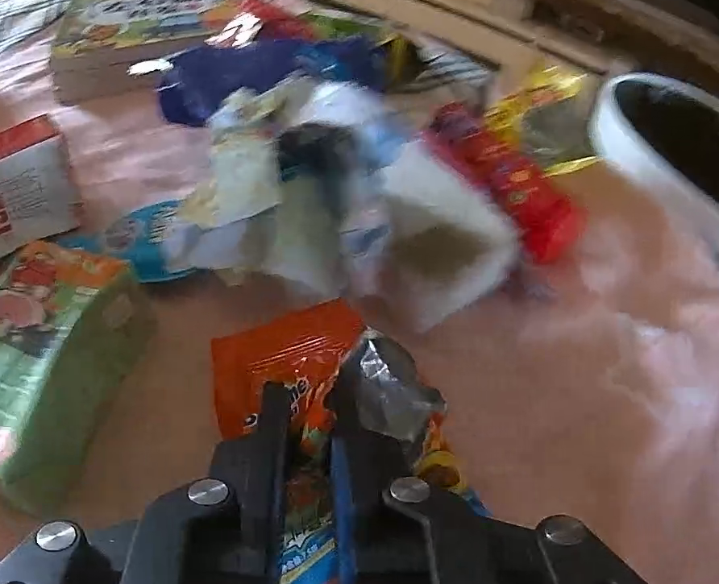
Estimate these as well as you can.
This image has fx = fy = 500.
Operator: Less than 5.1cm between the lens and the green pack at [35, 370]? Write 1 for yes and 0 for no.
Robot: 0
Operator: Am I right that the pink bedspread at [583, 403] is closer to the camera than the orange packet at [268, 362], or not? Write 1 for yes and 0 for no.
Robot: 0
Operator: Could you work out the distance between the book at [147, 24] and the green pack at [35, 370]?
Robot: Roughly 285mm in a straight line.
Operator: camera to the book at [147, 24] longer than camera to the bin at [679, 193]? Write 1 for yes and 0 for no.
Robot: 1
